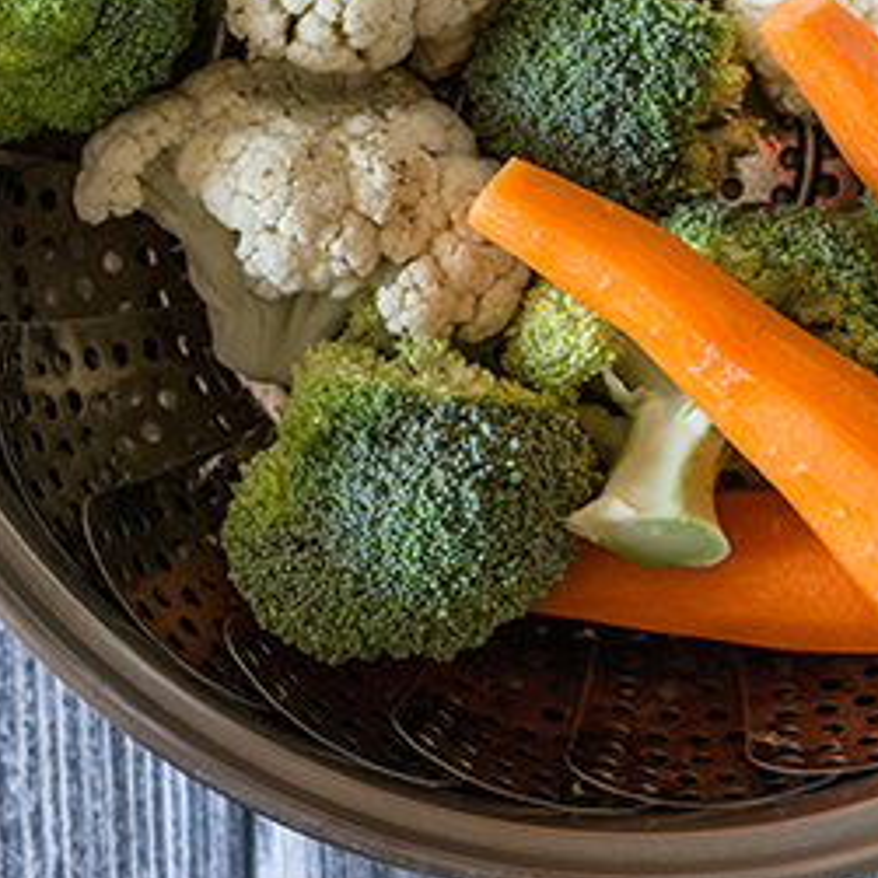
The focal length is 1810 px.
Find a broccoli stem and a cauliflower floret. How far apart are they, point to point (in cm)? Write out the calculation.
Broccoli stem: at (659, 477), depth: about 30.3 cm
Cauliflower floret: at (309, 201), depth: about 29.5 cm
Difference in the image plane: about 7.3 cm
Depth difference = 30.3 - 29.5 = 0.8 cm
Total distance = sqrt(difference in the image plane^2 + depth difference^2) = sqrt(7.3^2 + 0.8^2) = 7.3 cm
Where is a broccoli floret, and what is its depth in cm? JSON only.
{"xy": [404, 501], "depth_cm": 28.6}
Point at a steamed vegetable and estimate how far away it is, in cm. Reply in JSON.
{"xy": [809, 435], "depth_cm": 29.4}
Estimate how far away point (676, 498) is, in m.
0.300
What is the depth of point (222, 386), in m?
0.327
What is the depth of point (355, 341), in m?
0.310
